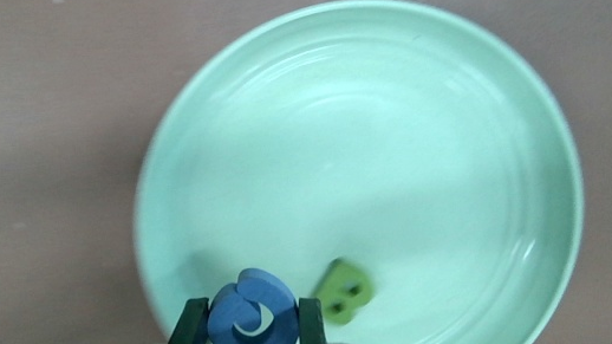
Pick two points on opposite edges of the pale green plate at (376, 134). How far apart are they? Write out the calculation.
Physical size: about 19.1 cm
Opposite edges: (154, 140), (581, 223)
Size in pixels = sqrt((581 - 154)^2 + (223 - 140)^2) = 435 px
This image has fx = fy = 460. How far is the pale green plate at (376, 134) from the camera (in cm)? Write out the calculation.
Distance from the camera = focal length * physical size / size in pixels = 460 * 19.1 / 435 = 20.2 cm
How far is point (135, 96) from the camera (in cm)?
21.4
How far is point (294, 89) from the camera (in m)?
0.211
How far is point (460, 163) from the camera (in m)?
0.220
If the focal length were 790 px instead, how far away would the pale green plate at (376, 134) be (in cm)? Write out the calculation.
Distance from the camera = focal length * physical size / size in pixels = 790 * 19.1 / 435 = 34.7 cm
